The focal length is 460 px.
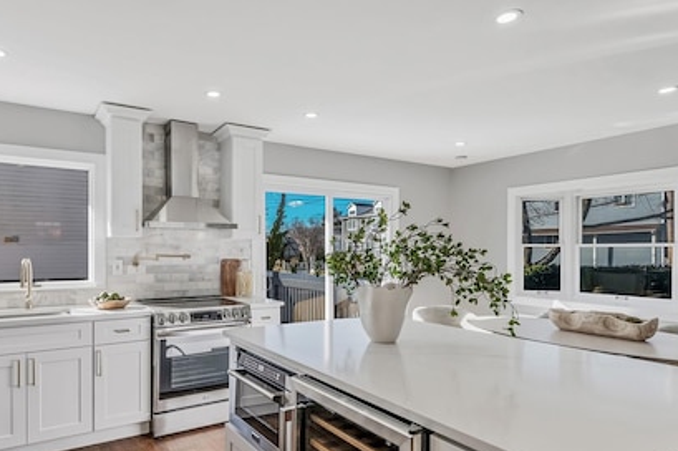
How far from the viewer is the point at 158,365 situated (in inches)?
122

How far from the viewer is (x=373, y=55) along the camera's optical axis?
2.83m

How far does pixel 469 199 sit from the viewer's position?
6.30m

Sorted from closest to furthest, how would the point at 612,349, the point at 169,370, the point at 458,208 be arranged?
the point at 612,349, the point at 169,370, the point at 458,208

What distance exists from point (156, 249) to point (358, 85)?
219 centimetres

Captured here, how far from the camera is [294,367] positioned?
1733 mm

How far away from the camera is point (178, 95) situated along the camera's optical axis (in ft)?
10.9

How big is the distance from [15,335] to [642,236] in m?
5.65

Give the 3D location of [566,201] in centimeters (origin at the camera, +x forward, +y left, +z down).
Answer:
(555, -250, -25)

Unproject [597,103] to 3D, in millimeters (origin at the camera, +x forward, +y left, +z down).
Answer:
(3920, -1968, -929)

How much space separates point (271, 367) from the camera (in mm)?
1905

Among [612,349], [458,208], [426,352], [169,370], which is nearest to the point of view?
[426,352]

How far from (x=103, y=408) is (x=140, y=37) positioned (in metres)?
2.40

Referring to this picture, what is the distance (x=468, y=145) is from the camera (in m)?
5.16

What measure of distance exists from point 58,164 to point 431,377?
3.38 meters

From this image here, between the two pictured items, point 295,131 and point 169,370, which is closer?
point 169,370

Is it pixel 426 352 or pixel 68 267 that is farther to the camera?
pixel 68 267

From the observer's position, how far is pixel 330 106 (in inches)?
147

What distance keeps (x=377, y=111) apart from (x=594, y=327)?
2.21 m

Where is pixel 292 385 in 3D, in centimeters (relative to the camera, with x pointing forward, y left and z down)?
(169, 18, 61)

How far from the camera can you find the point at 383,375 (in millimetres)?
1545

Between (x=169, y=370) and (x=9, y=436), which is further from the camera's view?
(x=169, y=370)

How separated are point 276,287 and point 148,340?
1882 mm
